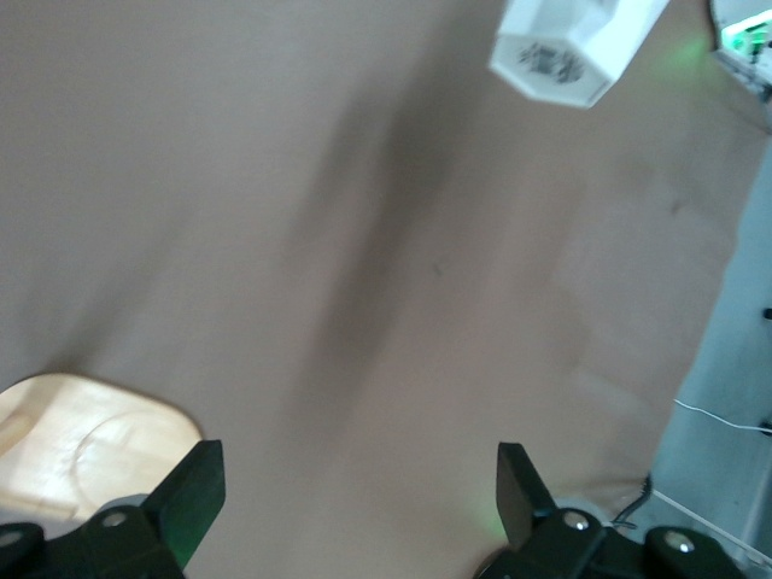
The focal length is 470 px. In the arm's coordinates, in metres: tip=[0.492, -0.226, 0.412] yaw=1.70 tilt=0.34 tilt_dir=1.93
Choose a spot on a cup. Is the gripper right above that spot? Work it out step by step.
Cup: at (573, 46)
Spot straight below the gripper: (269, 345)
Offset right in the picture ≈ 0.190 m
Offset up in the picture ≈ 0.233 m
Picture right, in the arm's axes = (cos(yaw), sin(yaw)) = (cos(1.70), sin(1.70)) = (-0.129, 0.992)
Picture up, in the arm's axes = (-sin(yaw), cos(yaw)) = (-0.992, -0.129)
Move = offset right * picture right + offset up * picture up = 0.190 * (-0.129, 0.992) + 0.233 * (-0.992, -0.129) = (-0.256, 0.158) m
Goal = tip + move = (0.492, -0.226) + (-0.256, 0.158) = (0.236, -0.068) m
Distance to move = sqrt((-0.256)^2 + 0.158^2) = 0.301 m
Lined up (within 0.02 m)? 0.301 >= 0.02, so no
